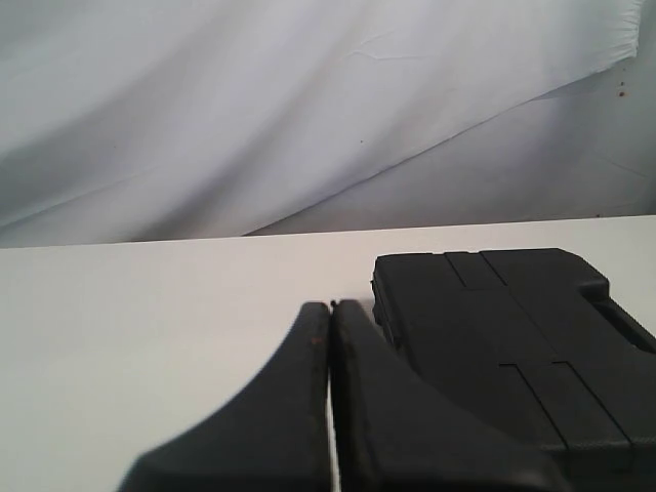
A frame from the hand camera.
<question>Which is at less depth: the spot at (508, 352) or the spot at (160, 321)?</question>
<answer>The spot at (508, 352)</answer>
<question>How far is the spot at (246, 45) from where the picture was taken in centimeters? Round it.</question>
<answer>Approximately 86 centimetres</answer>
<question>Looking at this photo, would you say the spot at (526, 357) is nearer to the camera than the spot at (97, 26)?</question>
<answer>Yes</answer>
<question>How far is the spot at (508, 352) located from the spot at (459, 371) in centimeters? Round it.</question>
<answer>Approximately 4 centimetres</answer>
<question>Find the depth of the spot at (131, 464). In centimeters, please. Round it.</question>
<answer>Approximately 36 centimetres</answer>
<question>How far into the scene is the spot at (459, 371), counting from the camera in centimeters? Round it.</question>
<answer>Approximately 34 centimetres</answer>
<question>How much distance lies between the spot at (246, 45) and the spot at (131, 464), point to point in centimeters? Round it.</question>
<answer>Approximately 69 centimetres</answer>
